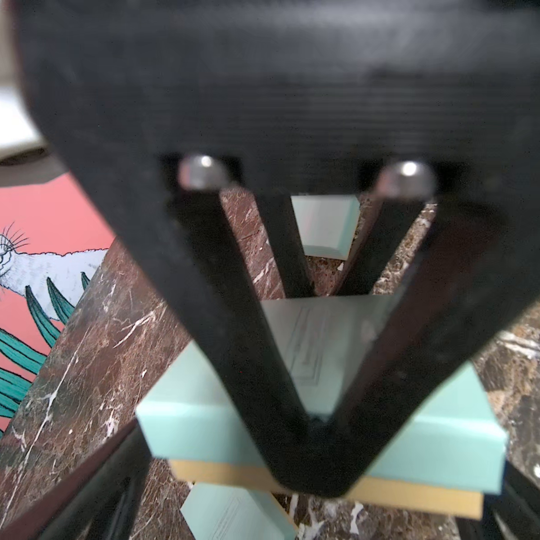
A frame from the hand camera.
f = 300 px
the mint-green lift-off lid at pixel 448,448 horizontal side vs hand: right
